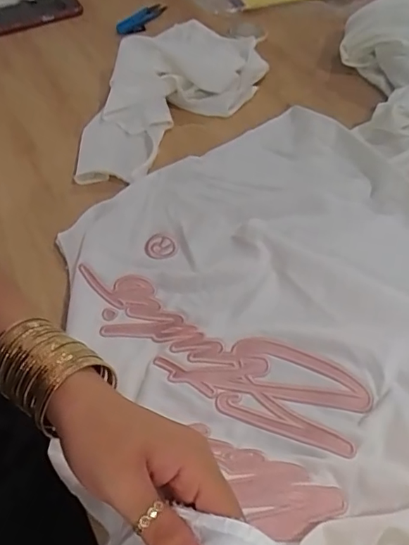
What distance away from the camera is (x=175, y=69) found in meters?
0.682

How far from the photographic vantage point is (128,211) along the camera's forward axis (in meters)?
0.573

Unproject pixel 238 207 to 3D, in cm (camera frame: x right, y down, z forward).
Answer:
(4.0, -7.6, 57.8)

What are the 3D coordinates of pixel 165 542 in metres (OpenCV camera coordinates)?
(-0.018, 0.123, 0.235)

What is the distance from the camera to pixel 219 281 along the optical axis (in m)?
0.512

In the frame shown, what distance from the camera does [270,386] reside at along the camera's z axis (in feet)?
1.456

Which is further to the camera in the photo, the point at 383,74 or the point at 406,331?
the point at 383,74

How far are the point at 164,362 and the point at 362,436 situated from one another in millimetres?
176

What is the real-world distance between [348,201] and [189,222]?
0.187 metres

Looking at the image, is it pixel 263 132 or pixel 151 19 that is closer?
pixel 263 132

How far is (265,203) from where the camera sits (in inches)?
22.82

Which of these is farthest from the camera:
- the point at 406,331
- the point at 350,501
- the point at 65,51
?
the point at 65,51

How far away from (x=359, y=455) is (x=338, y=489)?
3.5cm

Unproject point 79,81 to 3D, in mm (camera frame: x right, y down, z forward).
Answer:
(-193, -295, 757)

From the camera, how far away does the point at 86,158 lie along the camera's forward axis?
0.622 m

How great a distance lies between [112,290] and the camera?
502mm

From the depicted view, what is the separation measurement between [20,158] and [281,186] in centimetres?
34.2

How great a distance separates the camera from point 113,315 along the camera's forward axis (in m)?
0.489

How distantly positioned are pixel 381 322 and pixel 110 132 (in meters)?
0.413

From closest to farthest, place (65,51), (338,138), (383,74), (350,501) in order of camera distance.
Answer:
1. (350,501)
2. (338,138)
3. (383,74)
4. (65,51)

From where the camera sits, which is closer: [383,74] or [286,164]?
[286,164]

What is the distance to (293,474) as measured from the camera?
387 mm

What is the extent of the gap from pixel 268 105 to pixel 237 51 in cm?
9.2
